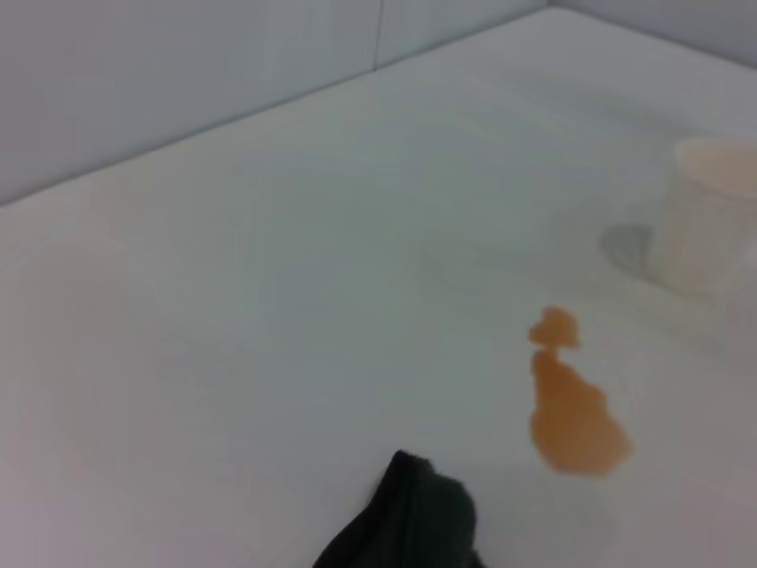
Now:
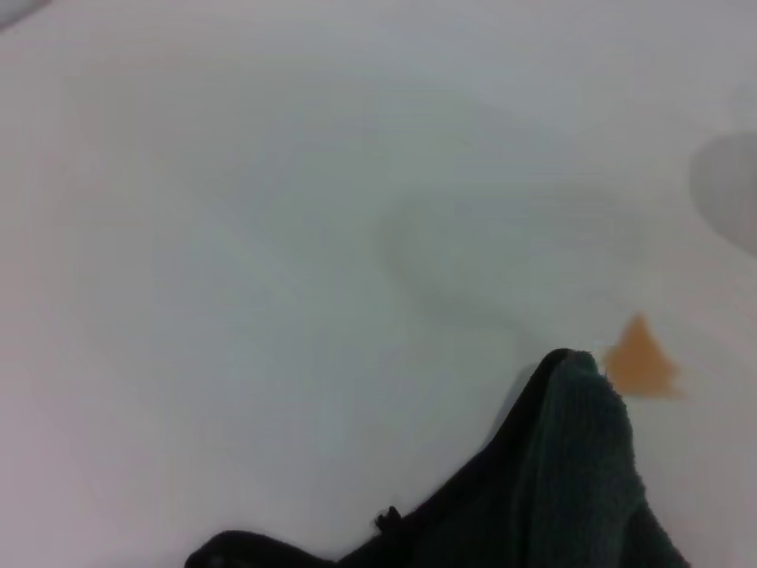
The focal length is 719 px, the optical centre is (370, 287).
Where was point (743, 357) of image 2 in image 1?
[632, 320]
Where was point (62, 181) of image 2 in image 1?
[243, 203]
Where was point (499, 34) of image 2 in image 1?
[497, 166]
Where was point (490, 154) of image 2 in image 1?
[489, 218]
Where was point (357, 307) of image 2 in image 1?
[410, 274]
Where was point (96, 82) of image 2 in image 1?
[260, 162]
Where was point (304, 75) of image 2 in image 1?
[380, 172]
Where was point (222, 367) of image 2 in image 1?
[334, 289]
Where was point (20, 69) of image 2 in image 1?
[216, 152]
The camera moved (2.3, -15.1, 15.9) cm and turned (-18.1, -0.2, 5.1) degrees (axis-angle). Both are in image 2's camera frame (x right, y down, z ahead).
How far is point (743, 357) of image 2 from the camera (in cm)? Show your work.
Same point in image 1: (632, 320)
Lens distortion: small
Without the rotation = (632, 320) rotated by (18.1, 0.2, -5.1) degrees = (637, 63)
Disparity in y = 63 - 357 = -294 px
Pixels from centre = 63 - 287 = -224 px
Depth = (focal length * move down - pixels from centre * move ahead) / disparity = (719 * (-15.1) - (-224) * 15.9) / (-294) = (-10856.9 - (-3561.6)) / (-294) = -7295.3 / (-294) = 24.8 cm
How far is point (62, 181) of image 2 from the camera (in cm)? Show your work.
Same point in image 1: (243, 203)
Lens distortion: small
Without the rotation = (243, 203) rotated by (18.1, 0.2, -5.1) degrees = (216, -31)
Disparity in y = -31 - 181 = -212 px
Pixels from centre = -31 - 287 = -318 px
Depth = (focal length * move down - pixels from centre * move ahead) / disparity = (719 * (-15.1) - (-318) * 15.9) / (-212) = (-10856.9 - (-5056.2)) / (-212) = -5800.7 / (-212) = 27.4 cm
